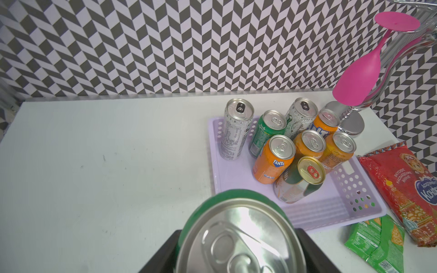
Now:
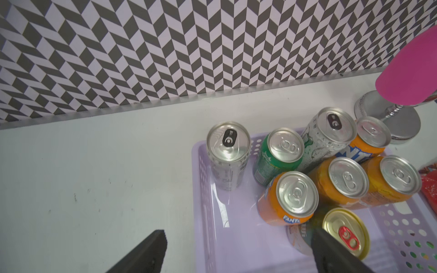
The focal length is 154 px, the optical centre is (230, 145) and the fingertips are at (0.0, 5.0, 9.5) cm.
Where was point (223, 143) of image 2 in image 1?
[237, 110]
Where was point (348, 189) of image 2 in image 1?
[313, 147]
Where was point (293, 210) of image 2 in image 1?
[280, 156]
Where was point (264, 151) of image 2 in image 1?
[260, 124]
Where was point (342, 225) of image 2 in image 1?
[310, 165]
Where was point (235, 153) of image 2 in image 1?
[244, 116]
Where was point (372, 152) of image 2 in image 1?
[329, 131]
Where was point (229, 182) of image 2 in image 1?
[235, 145]
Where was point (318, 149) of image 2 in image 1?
[295, 123]
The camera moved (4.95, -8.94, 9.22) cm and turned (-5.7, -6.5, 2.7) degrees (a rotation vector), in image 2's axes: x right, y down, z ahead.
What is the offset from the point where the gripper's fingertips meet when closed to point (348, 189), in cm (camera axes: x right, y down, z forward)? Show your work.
Match in image 1: (313, 147)
Lens distortion: small
Without the rotation = (313, 147) rotated by (5.7, 6.5, -2.7) degrees = (337, 127)
Disparity in y = 127 - 189 = -62 px
Pixels from centre = 127 - 145 = -18 px
Depth = (focal length × move down - pixels from centre × move ahead) / disparity = (154 × (-8.94) - (-18) × 9.22) / (-62) = (-1376.76 - (-165.96)) / (-62) = -1210.8 / (-62) = 19.5 cm
Right of the camera ≈ 14.8 cm
Down from the camera ≈ 5.1 cm
From the fingertips = (right, down, depth) - fingertips = (14.8, 5.1, 19.5) - (0.0, 5.0, 9.5) = (14.8, 0.1, 10.0) cm
Would closing now pinch that exact spot? no
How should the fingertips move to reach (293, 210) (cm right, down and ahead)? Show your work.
Match in image 1: (280, 156)
Lens distortion: small
Without the rotation = (280, 156) rotated by (5.7, 6.5, -2.7) degrees = (300, 138)
Disparity in y = 138 - 210 = -72 px
Pixels from centre = 138 - 145 = -7 px
Depth = (focal length × move down - pixels from centre × move ahead) / disparity = (154 × (-8.94) - (-7) × 9.22) / (-72) = (-1376.76 - (-64.54)) / (-72) = -1312.22 / (-72) = 18.2 cm
Right of the camera ≈ 7.4 cm
Down from the camera ≈ 7.1 cm
From the fingertips = (right, down, depth) - fingertips = (7.4, 7.1, 18.2) - (0.0, 5.0, 9.5) = (7.4, 2.1, 8.7) cm
Would closing now pinch that exact spot? no
